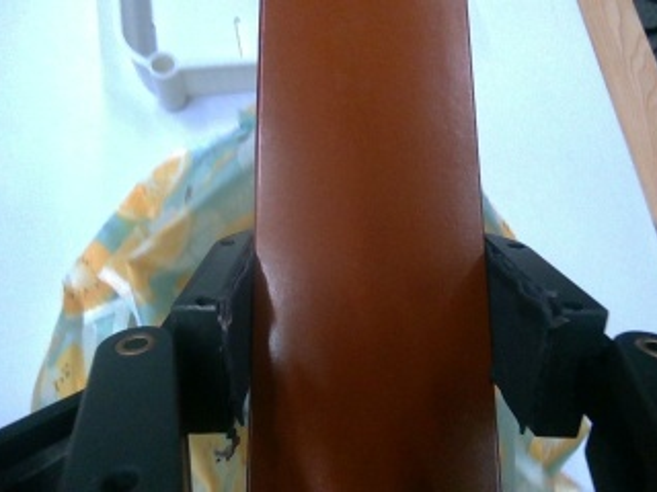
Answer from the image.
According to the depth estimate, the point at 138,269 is 18.1 cm from the camera.
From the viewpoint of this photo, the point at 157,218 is 23.6 cm away.
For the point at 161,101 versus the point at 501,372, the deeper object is the point at 161,101.
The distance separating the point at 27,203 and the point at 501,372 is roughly 26.7 cm.
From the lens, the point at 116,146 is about 26.6 cm away.
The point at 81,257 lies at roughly 23.5 cm from the camera.
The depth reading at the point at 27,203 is 24.9 cm.
